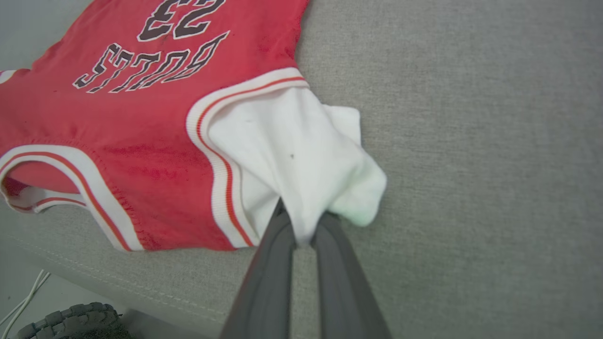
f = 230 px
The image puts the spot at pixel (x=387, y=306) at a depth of 11.8cm.
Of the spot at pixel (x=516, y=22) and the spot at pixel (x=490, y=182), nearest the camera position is the spot at pixel (x=490, y=182).
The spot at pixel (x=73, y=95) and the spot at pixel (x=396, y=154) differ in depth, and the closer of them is the spot at pixel (x=396, y=154).
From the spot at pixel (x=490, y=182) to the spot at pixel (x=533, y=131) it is 4.3cm.
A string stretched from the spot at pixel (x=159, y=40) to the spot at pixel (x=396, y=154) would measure 24.5cm.
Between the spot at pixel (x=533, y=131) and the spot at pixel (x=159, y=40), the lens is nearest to the spot at pixel (x=533, y=131).
